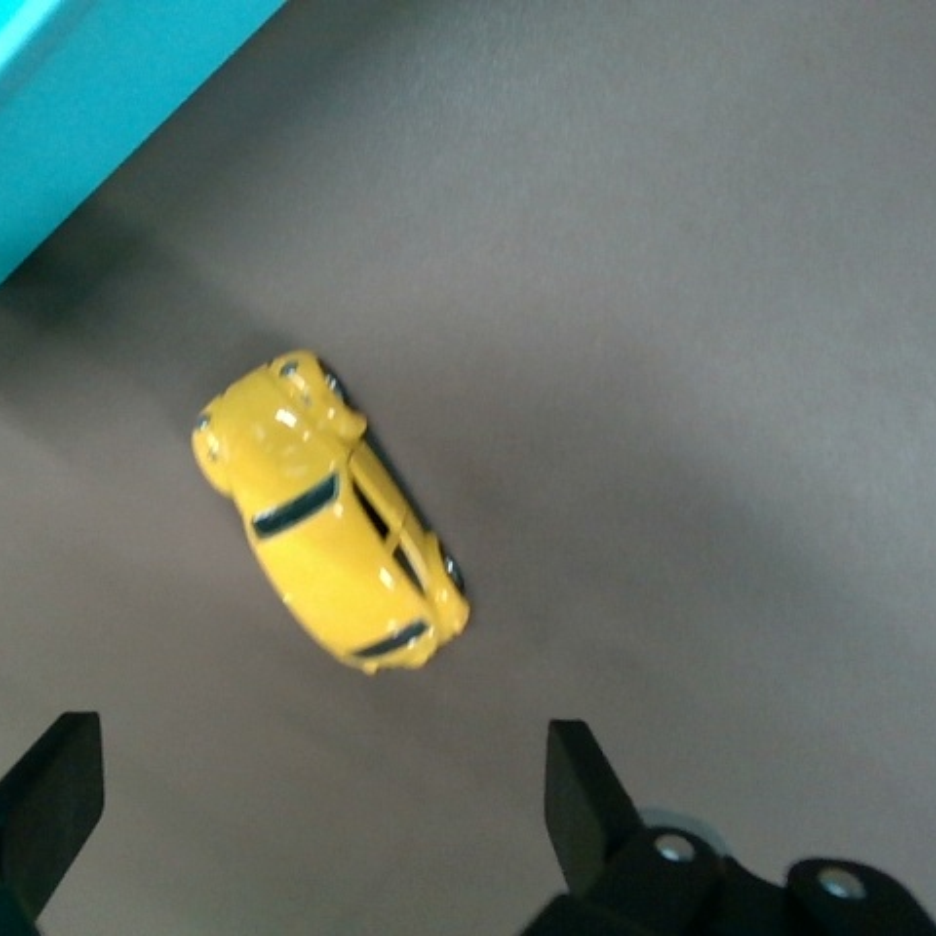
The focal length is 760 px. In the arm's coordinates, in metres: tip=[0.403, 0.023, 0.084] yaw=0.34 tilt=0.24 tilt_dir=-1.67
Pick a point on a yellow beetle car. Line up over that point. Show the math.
Yellow beetle car: at (348, 550)
Going straight down, the gripper lands at: (359, 624)
Error right in the picture ~ -0.003 m
Error up in the picture ~ 0.023 m
Picture right, in the arm's axes = (cos(yaw), sin(yaw)) = (cos(0.34), sin(0.34)) = (0.943, 0.333)
Picture up, in the arm's axes = (-sin(yaw), cos(yaw)) = (-0.333, 0.943)
Move = error right * picture right + error up * picture up = -0.003 * (0.943, 0.333) + 0.023 * (-0.333, 0.943) = (-0.010, 0.021) m
Target = tip + move = (0.403, 0.023) + (-0.010, 0.021) = (0.393, 0.044) m
Distance to move = sqrt((-0.010)**2 + 0.021**2) = 0.023 m
Already lined up (within 0.02 m)? 0.023 >= 0.02, so no
